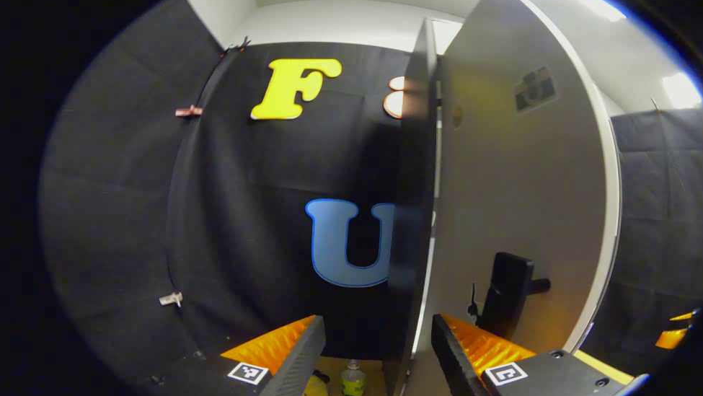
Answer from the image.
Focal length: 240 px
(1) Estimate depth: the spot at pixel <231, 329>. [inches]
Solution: 23.9in.
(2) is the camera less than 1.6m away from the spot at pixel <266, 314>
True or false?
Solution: True.
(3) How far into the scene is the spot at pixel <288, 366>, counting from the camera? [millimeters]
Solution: 77mm.
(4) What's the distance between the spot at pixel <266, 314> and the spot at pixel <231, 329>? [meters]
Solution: 0.175m.
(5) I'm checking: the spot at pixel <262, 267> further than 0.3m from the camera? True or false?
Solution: True.
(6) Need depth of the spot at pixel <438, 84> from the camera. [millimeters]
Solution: 334mm.
